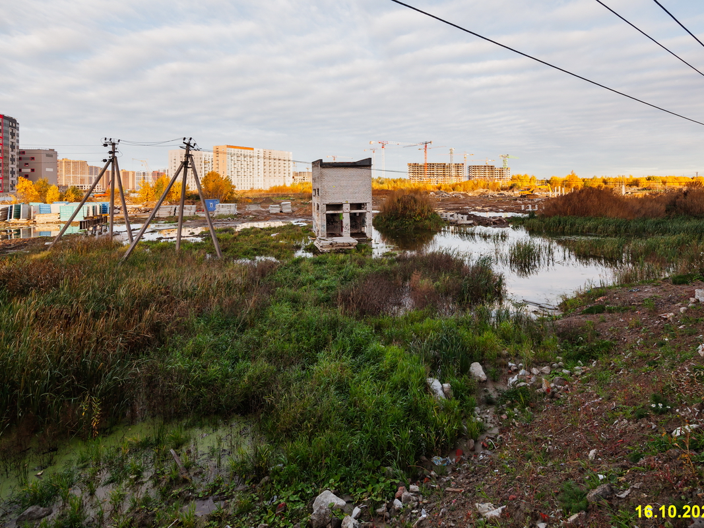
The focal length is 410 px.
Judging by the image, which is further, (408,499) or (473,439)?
(473,439)

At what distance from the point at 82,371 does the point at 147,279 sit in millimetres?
4206

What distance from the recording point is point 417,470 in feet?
13.9

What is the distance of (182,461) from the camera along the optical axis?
444 cm

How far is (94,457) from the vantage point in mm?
4480

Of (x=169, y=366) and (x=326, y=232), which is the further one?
(x=326, y=232)

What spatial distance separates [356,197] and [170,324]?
53.7 ft

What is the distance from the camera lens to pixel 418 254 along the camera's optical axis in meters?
16.2

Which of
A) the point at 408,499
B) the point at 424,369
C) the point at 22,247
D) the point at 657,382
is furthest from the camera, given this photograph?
the point at 22,247

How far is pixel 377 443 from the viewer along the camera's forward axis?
4.52m

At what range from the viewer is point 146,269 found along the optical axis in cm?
1170

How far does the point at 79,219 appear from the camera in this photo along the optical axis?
3486 cm

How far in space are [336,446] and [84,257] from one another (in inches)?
470

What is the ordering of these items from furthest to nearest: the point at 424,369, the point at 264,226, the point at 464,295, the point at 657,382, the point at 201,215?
1. the point at 201,215
2. the point at 264,226
3. the point at 464,295
4. the point at 424,369
5. the point at 657,382

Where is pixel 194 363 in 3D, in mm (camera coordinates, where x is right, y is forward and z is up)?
(-2330, 6191, -1488)

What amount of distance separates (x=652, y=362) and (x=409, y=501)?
387cm

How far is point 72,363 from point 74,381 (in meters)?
0.35

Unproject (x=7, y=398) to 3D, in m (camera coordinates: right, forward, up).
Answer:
(-4.08, 5.03, -1.59)

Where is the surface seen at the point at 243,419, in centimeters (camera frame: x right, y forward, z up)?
(-141, 539, -203)

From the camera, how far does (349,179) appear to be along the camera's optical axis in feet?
74.2

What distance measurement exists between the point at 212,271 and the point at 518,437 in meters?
9.10

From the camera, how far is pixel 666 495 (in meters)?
2.85

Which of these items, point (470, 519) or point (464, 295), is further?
point (464, 295)
